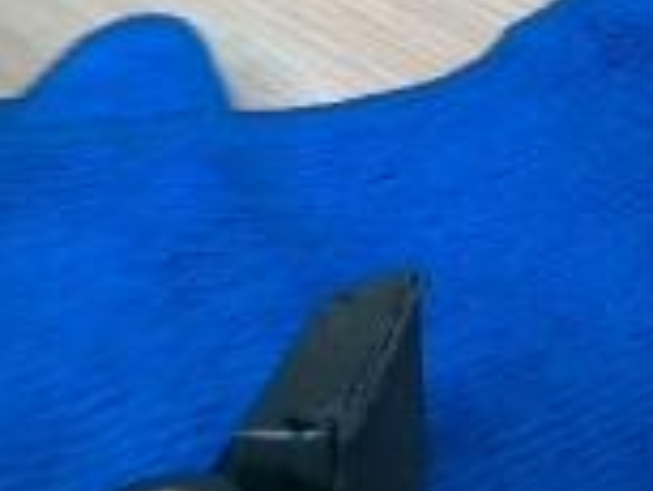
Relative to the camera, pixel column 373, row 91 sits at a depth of 16.7 centimetres.
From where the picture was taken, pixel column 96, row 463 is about 11.3 centimetres away.
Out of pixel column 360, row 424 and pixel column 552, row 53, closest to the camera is pixel column 360, row 424.
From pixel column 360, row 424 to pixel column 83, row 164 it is 9.1 centimetres.
